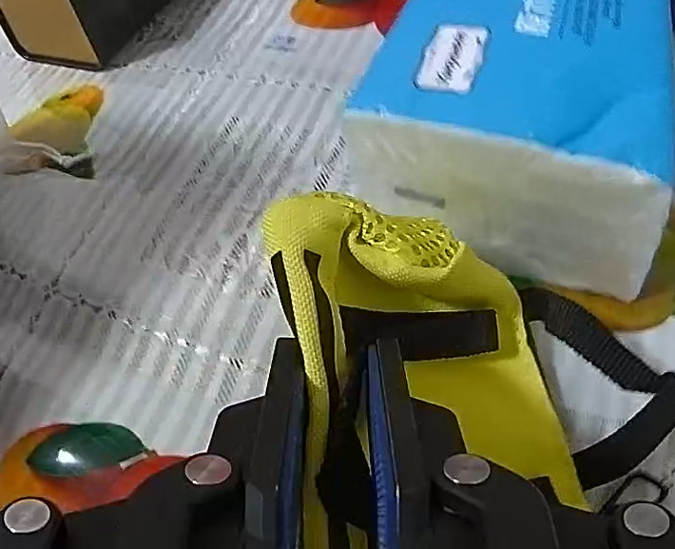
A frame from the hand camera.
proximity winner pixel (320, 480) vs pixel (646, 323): Pixel (320, 480)
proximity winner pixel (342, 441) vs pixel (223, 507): Pixel (223, 507)
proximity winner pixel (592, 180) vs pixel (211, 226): Pixel (592, 180)
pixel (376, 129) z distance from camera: 0.15 m
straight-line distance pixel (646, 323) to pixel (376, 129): 0.10 m
